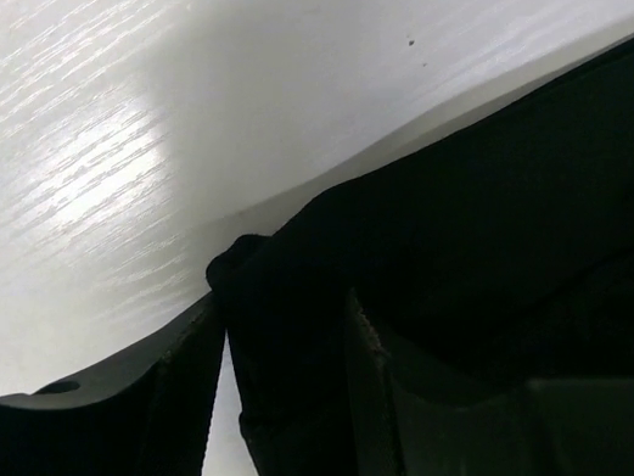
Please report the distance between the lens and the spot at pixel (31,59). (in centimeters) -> It's 11.9 centimeters away.
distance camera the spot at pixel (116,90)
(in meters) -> Close to 0.125 meters.
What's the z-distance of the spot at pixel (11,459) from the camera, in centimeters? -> About 4.2 centimeters.
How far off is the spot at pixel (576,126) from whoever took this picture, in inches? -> The depth is 5.5 inches.
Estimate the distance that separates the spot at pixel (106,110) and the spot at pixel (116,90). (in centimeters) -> It's about 0.6 centimeters.
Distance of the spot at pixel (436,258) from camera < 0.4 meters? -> Yes.
